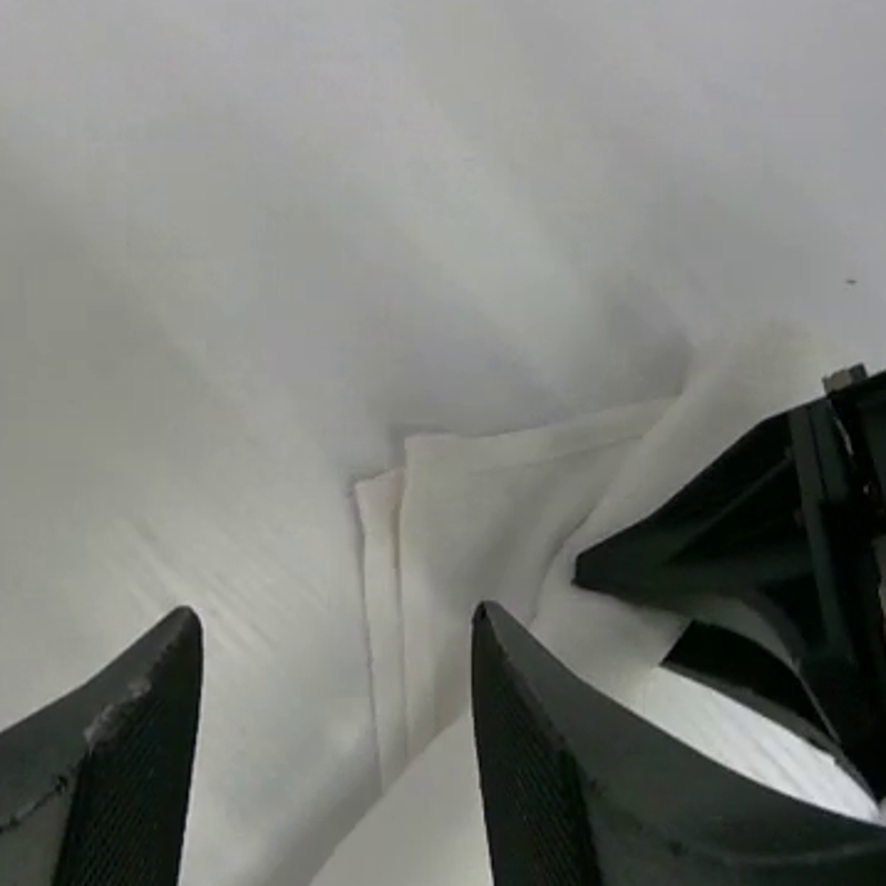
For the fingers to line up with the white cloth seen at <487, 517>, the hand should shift 4.8 centimeters to the right.
